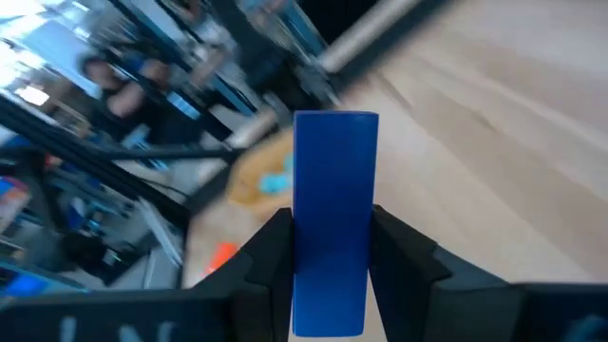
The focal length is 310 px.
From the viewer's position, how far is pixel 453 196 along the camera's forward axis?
0.996 ft

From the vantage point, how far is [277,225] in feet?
0.287

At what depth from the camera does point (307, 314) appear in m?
0.094

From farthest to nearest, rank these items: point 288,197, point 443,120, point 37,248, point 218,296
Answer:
1. point 37,248
2. point 288,197
3. point 443,120
4. point 218,296

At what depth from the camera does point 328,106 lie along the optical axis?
1.831ft

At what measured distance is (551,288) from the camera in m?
0.035

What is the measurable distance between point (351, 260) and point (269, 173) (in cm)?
42.2

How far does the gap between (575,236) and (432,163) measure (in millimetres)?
143

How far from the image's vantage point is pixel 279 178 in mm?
469

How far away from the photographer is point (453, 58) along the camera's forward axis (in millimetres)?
426

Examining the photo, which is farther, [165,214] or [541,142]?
[165,214]

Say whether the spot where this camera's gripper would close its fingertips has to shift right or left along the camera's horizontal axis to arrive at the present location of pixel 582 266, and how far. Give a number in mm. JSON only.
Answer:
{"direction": "right", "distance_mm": 182}

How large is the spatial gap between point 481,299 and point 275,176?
1.446 ft

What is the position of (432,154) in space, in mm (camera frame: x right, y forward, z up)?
(149, 352, 16)

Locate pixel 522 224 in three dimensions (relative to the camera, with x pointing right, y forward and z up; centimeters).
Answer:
(17.9, 24.8, -4.6)

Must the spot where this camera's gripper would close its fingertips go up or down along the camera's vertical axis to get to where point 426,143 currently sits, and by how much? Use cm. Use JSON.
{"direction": "up", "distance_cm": 4.8}

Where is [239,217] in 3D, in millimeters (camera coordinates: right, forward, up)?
(-111, 541, -86)

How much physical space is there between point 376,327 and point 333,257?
22.4cm

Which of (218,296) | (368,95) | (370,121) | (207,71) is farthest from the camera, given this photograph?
(207,71)

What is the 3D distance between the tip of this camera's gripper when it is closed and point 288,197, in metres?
0.340

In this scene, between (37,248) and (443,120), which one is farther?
(37,248)

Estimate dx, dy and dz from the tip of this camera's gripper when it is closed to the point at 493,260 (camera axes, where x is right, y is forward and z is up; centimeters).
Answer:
(14.3, 13.7, -5.6)

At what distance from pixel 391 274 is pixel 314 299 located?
0.092ft

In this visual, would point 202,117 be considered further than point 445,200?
Yes

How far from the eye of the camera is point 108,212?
359.1cm

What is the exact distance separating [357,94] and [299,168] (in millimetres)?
469

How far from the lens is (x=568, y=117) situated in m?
0.277
